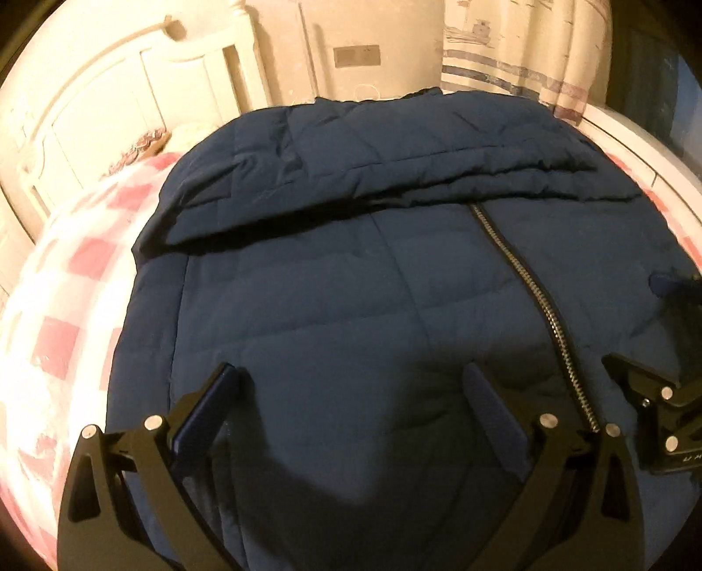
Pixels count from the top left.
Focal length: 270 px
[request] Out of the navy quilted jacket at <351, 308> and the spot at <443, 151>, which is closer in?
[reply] The navy quilted jacket at <351, 308>.
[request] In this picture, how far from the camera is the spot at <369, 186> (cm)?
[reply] 15.9 cm.
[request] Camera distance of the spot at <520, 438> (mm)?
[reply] 59 mm.
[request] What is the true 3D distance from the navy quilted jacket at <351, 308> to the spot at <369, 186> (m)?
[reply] 0.079 m.
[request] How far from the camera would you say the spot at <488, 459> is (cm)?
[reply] 8.0 cm.
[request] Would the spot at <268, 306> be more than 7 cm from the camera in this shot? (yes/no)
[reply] Yes.
